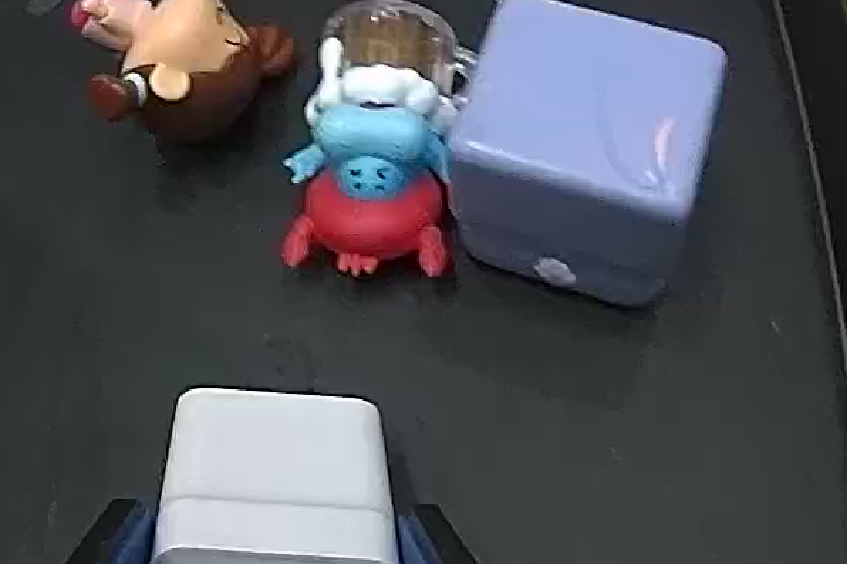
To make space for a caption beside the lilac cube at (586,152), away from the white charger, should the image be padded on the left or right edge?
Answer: Right
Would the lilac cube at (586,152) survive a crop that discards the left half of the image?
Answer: Yes
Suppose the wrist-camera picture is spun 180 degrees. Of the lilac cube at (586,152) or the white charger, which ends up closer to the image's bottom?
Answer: The lilac cube
